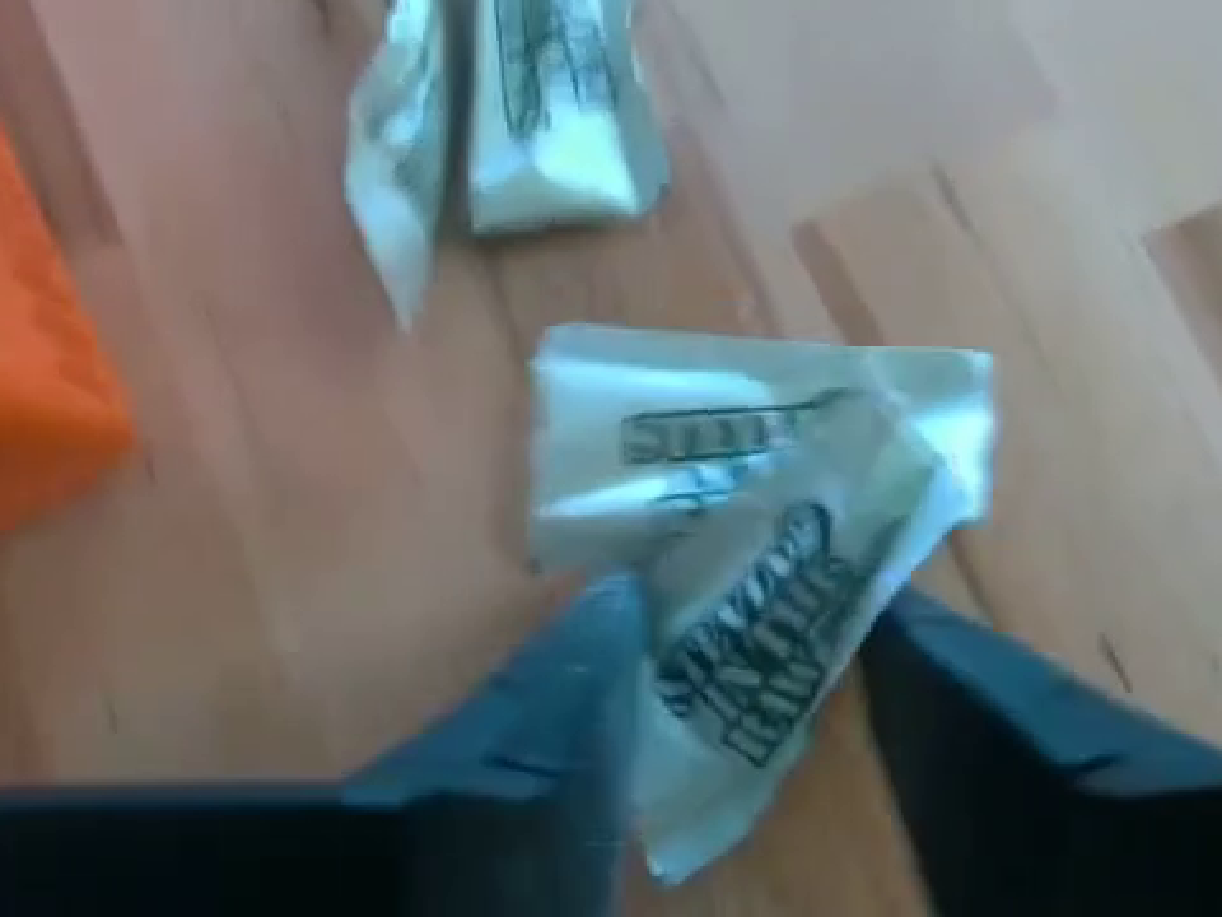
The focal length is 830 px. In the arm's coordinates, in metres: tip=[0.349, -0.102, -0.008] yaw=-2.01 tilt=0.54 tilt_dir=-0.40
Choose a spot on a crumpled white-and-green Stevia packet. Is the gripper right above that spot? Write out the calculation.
Crumpled white-and-green Stevia packet: pixel (759, 551)
Spot straight below the gripper: (757, 601)
Gap right in the picture ≈ 0.000 m
Gap up in the picture ≈ 0.005 m
Picture right, in the arm's axes = (cos(yaw), sin(yaw)) = (cos(-2.01), sin(-2.01)) = (-0.425, -0.905)
Picture up, in the arm's axes = (-sin(yaw), cos(yaw)) = (0.905, -0.425)
Move = gap right · picture right + gap up · picture up = 0.000 · (-0.425, -0.905) + 0.005 · (0.905, -0.425) = (0.005, -0.002) m
Target = tip + move = (0.349, -0.102) + (0.005, -0.002) = (0.354, -0.104) m
Length of the move = √(0.005² + (-0.002)²) = 0.005 m
Lined up (within 0.02 m)? 0.005 < 0.02, so yes
